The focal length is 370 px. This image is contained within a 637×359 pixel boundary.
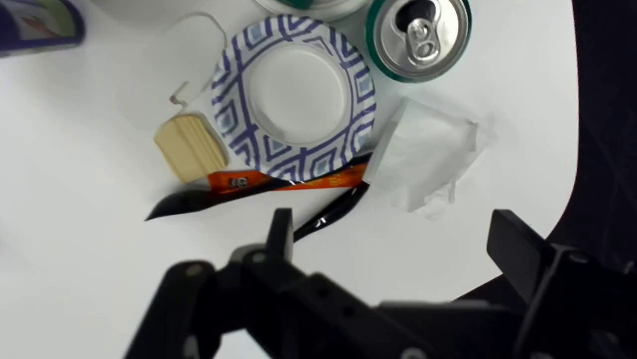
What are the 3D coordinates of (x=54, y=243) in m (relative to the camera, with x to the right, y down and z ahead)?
(-0.350, 0.080, 0.480)

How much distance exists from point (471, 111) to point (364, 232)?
0.170 metres

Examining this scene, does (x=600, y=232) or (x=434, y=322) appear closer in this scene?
(x=434, y=322)

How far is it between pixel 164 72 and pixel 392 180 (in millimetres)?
251

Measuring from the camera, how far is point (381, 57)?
0.223 m

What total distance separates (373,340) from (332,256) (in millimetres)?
366

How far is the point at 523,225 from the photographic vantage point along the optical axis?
0.139 m

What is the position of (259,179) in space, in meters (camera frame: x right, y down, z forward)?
(-0.067, -0.002, 0.394)

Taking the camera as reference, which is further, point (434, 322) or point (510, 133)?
point (510, 133)

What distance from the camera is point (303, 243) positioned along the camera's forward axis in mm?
430

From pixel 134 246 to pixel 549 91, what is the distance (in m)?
0.493

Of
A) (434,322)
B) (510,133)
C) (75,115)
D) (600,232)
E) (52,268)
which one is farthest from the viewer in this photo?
(600,232)

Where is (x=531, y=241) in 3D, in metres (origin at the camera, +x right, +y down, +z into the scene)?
(0.075, 0.021, 0.130)

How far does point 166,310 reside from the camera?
0.091 metres

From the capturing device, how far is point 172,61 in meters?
0.358

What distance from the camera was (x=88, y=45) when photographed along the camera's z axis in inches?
14.29

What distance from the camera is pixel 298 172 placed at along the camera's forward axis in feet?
1.168

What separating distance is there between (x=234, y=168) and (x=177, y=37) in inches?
5.45

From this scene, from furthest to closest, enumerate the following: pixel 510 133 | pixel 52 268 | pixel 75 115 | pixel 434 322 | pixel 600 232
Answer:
pixel 600 232 → pixel 52 268 → pixel 75 115 → pixel 510 133 → pixel 434 322

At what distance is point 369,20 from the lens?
22.0 cm

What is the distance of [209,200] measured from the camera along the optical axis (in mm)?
394

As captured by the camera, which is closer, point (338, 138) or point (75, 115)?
point (338, 138)

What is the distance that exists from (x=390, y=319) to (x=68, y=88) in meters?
0.434
